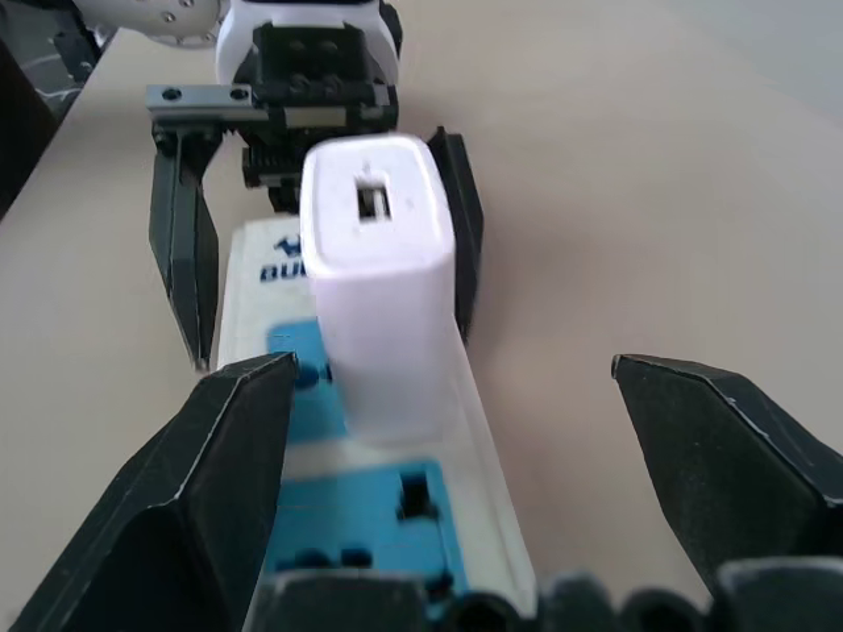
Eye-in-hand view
How long does the white charger measure from end to end (centimetres)? 6.6
How far into the scene is the white charger, counting from the camera (centimetres)? 10.5
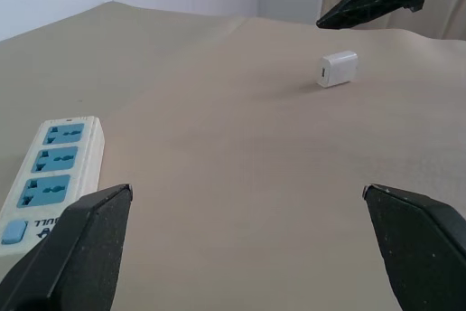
How far into the scene is the power strip, counting from the camera (centimetres)? 27.2
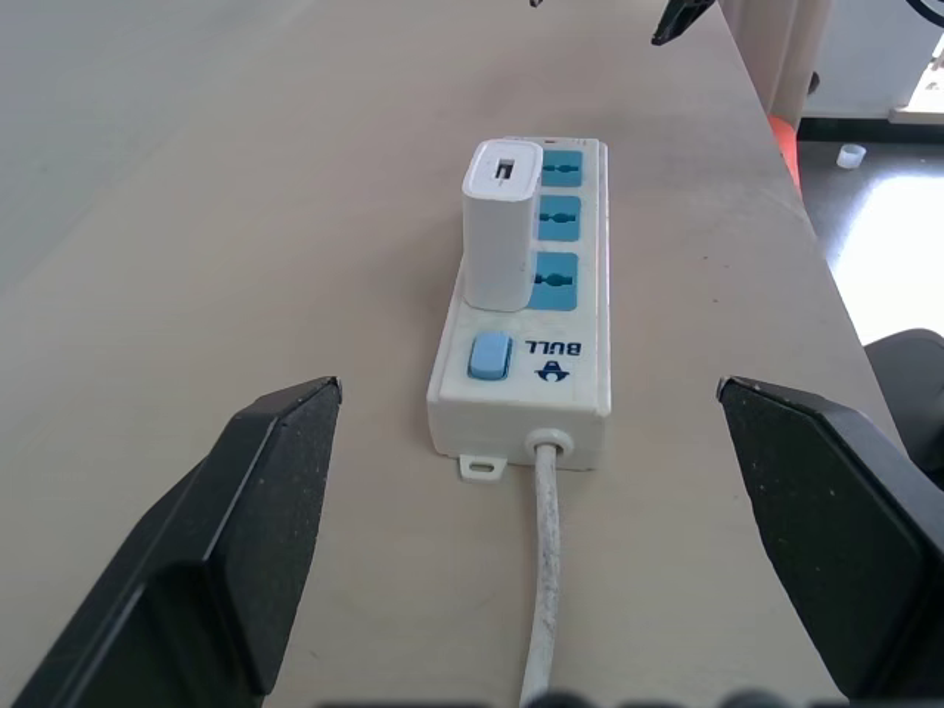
How far into the scene is the power strip, counting from the camera (centimetres)? 17.6
